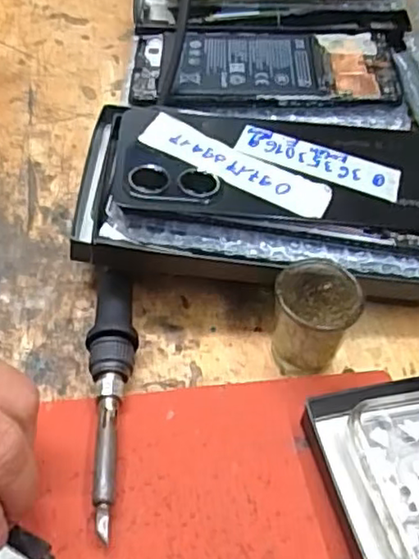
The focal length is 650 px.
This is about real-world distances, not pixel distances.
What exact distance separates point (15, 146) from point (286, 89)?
0.167 m

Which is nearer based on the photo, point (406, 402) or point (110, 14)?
point (406, 402)

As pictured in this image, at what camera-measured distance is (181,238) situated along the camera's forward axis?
295mm

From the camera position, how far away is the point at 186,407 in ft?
0.932

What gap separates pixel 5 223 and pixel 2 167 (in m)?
0.046

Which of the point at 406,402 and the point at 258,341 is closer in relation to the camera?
the point at 406,402

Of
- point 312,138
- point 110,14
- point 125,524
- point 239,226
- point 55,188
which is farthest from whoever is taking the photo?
point 110,14

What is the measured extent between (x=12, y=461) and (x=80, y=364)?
0.294ft

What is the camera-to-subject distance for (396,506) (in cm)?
25.2

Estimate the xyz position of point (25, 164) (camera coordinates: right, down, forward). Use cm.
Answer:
(-10.9, -6.9, 37.9)

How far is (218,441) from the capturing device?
0.275 metres

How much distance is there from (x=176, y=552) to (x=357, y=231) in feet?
0.507

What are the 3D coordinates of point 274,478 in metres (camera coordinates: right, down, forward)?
(0.026, 0.080, 0.266)

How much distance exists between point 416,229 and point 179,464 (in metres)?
0.148

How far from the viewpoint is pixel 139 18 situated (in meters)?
0.446

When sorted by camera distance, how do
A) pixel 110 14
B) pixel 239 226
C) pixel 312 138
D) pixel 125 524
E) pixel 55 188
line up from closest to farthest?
pixel 125 524, pixel 239 226, pixel 312 138, pixel 55 188, pixel 110 14

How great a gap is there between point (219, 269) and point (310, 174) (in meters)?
0.067

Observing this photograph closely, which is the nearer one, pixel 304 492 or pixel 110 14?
pixel 304 492

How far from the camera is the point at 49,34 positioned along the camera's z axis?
18.12 inches

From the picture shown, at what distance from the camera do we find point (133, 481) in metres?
0.263

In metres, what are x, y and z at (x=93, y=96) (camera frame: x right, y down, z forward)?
(-0.078, -0.123, 0.425)

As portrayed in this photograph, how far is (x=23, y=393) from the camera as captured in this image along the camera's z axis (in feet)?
0.761

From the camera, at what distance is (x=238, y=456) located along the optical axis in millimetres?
271
